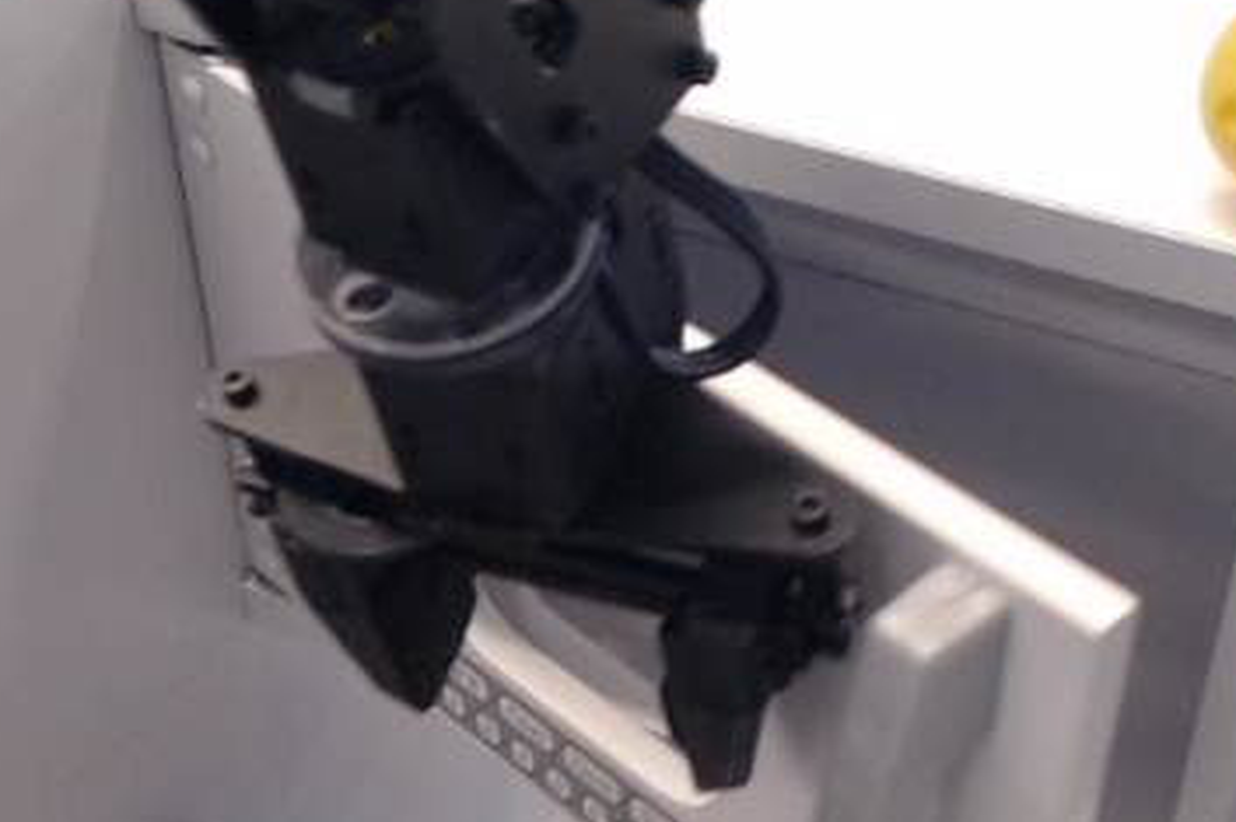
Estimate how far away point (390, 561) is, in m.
0.342
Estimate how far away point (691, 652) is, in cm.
31.0
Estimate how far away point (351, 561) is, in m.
0.330
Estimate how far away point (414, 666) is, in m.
0.361
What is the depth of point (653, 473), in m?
0.304
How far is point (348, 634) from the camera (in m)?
0.351
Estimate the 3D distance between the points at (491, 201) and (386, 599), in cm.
10.3
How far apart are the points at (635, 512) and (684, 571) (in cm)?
1.9
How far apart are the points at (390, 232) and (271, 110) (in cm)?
2.0
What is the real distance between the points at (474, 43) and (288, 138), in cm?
3.9
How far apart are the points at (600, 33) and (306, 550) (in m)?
0.112
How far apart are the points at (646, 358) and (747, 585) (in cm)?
3.7
